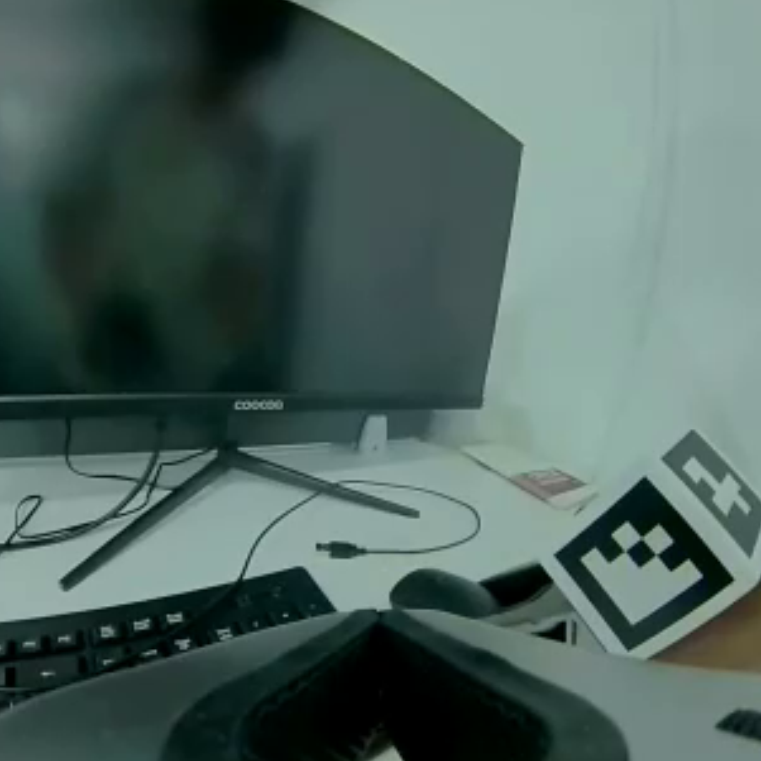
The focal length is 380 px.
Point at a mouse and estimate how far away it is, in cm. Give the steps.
Location: (428, 590)
Edge pixels: (396, 585), (496, 599)
Span in pixels = √((496 - 396)² + (599 - 585)²) = 101 px
Real span ≈ 7.2 cm
Distance = focal length · real span / span in pixels = 380 · 7.2 / 101 = 27.1 cm
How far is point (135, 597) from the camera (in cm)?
22.5
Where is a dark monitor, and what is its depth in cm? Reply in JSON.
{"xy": [152, 188], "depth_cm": 21.6}
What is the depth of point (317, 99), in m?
0.255
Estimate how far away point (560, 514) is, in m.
0.470
